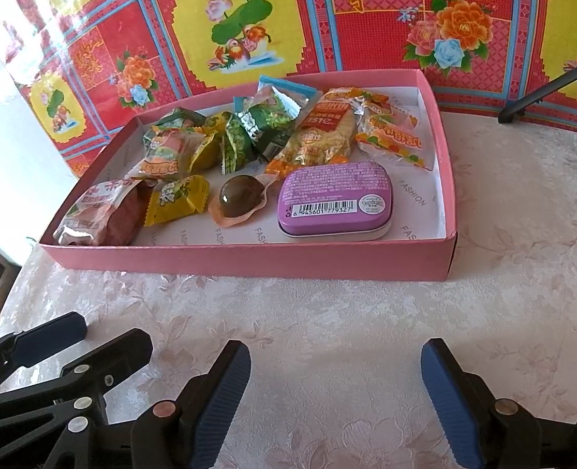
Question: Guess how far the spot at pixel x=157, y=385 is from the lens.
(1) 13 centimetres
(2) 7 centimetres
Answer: 1

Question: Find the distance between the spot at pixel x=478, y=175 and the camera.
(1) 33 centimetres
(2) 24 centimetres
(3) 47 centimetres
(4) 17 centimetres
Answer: 4

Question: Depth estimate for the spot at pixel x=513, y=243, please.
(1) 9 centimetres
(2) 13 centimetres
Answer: 2

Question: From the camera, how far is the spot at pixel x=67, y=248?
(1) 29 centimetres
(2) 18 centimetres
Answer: 2

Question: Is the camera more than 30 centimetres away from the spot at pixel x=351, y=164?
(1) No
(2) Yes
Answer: 1

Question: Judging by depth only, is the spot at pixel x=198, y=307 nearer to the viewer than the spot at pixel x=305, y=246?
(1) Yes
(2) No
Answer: 2

